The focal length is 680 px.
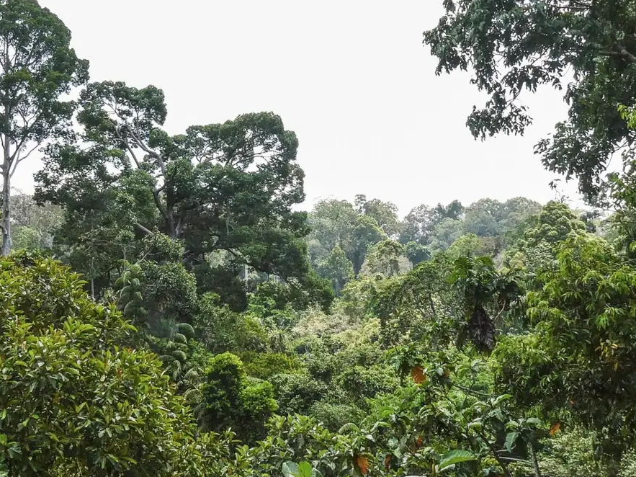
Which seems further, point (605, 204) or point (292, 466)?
point (605, 204)

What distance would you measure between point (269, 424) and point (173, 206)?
1930cm

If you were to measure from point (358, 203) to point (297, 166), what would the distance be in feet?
150

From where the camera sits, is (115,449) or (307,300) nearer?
(115,449)

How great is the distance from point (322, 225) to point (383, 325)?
44395 millimetres

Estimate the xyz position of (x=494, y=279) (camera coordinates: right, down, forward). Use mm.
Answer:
(2637, 623, 10395)

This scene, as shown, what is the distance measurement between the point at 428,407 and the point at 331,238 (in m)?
56.9

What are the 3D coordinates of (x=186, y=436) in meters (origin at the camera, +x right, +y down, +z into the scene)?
(-0.79, 1.18, 4.00)

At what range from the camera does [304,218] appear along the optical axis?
81.0 ft

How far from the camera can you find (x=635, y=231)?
9573 millimetres

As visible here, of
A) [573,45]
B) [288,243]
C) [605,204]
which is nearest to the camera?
[605,204]

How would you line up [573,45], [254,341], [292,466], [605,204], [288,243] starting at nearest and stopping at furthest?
[292,466]
[605,204]
[573,45]
[254,341]
[288,243]

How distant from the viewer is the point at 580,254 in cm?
448

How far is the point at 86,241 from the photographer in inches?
748

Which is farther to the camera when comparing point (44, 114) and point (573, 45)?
point (44, 114)

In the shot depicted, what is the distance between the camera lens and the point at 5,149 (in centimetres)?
2087

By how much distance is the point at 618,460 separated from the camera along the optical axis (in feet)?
15.8

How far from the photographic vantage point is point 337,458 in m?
3.95

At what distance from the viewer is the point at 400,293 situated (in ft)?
48.7

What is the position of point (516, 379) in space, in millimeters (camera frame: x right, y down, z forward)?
(1278, 913, 4488)

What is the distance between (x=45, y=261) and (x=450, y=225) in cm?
7259

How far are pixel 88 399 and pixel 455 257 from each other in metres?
9.30

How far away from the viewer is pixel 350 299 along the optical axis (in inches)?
1081
